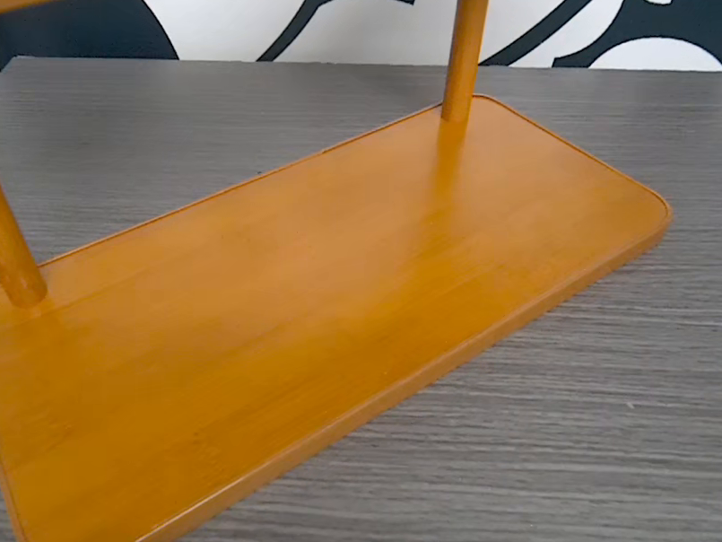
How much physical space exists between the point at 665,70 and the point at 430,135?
19.8 centimetres

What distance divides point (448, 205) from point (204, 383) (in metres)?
0.145

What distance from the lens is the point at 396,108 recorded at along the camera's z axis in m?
0.395

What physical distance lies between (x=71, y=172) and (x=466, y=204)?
0.699ft

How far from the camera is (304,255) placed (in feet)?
0.874

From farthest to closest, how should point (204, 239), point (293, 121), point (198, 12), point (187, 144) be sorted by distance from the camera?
point (198, 12) → point (293, 121) → point (187, 144) → point (204, 239)

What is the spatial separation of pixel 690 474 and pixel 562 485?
43mm

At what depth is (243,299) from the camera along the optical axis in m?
0.244

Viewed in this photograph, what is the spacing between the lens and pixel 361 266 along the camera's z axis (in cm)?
26.2

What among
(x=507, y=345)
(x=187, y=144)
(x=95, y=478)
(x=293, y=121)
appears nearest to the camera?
(x=95, y=478)

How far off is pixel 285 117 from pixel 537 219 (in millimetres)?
171

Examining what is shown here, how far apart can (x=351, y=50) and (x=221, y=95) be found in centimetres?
9.1

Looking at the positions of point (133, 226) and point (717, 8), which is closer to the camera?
point (133, 226)

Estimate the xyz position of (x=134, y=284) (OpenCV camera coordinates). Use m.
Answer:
(-0.097, 0.005, 0.247)

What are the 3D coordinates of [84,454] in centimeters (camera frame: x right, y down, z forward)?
(-9.2, 5.7, 18.5)

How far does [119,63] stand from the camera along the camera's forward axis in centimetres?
43.1

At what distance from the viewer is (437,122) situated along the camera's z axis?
35.7 cm

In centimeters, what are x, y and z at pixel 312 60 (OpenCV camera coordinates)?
(-3.6, -13.1, 42.6)

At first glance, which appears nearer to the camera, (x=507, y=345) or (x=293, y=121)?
(x=507, y=345)

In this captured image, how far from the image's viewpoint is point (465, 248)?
27.4 centimetres

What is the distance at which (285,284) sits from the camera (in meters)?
0.252

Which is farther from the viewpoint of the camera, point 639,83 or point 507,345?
point 639,83

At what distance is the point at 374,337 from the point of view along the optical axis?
0.761 feet
